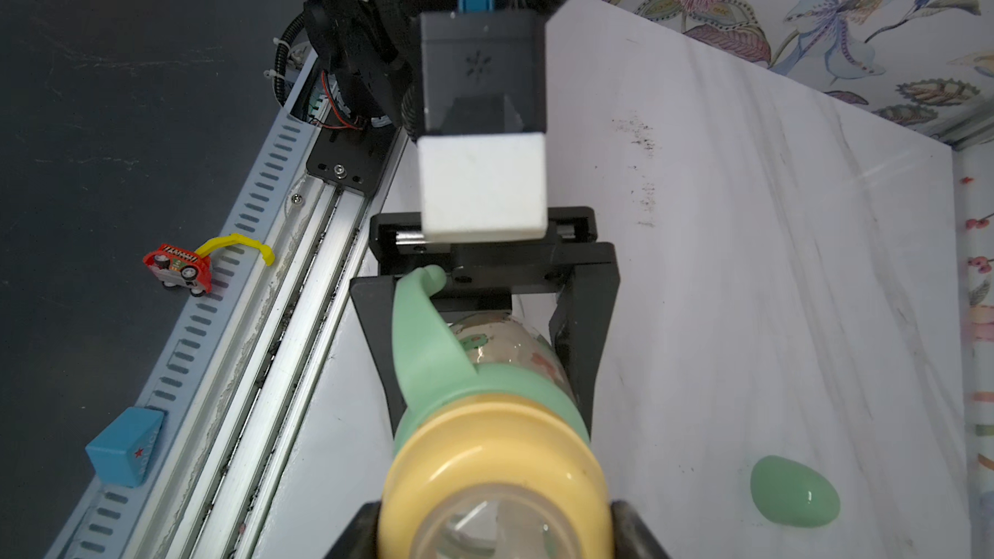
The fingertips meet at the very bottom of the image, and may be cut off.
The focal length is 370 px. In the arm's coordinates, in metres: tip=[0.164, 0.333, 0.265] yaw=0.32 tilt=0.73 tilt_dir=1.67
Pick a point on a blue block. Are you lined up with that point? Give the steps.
Blue block: pixel (121, 449)
Going straight down, the gripper lands at: (495, 528)
Offset right in the picture ≈ -0.236 m
Offset up in the picture ≈ 0.002 m
Picture right, in the arm's axes = (cos(yaw), sin(yaw)) = (cos(0.32), sin(0.32)) = (0.949, 0.315)
Picture up, in the arm's axes = (-sin(yaw), cos(yaw)) = (-0.315, 0.949)
Move = offset right · picture right + offset up · picture up = -0.236 · (0.949, 0.315) + 0.002 · (-0.315, 0.949) = (-0.225, -0.072) m
Goal = tip + move = (0.164, 0.333) + (-0.225, -0.072) = (-0.061, 0.261) m
Length of the move = √((-0.225)² + (-0.072)²) = 0.236 m
Lined up (within 0.02 m)? 0.236 ≥ 0.02, so no
